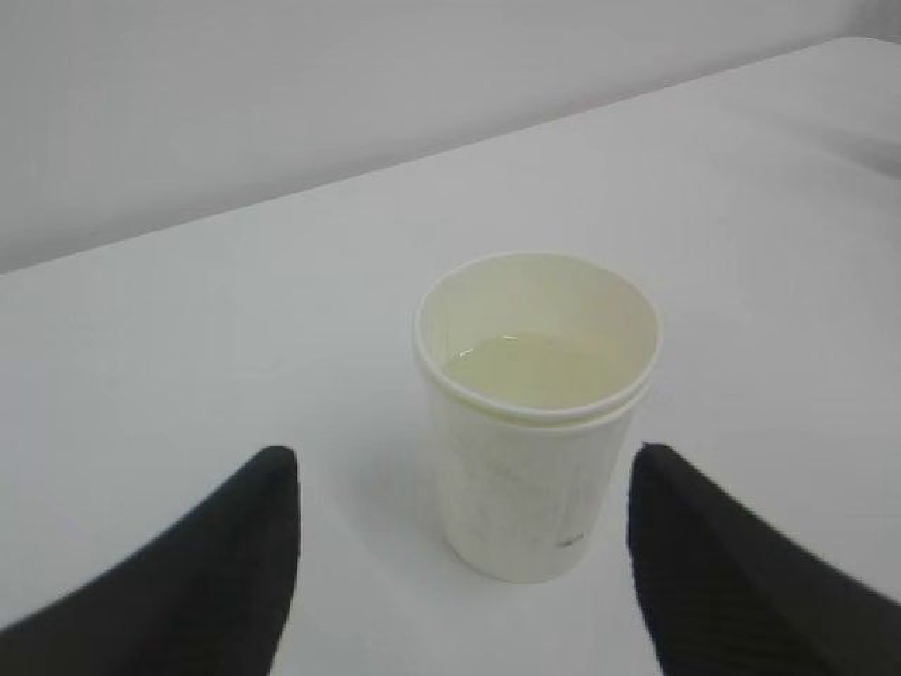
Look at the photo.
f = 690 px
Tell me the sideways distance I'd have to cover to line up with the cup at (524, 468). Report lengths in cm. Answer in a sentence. The off-center distance of the cup at (524, 468) from the gripper centerline is 1.7 cm to the right.
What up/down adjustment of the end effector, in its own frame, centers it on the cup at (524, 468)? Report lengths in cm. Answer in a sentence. For the arm to point straight at the cup at (524, 468), its up/down shift in the tool frame is 3.3 cm down.
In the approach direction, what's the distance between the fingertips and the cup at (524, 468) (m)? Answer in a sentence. To be level with the cup at (524, 468), the gripper must still advance 0.058 m.
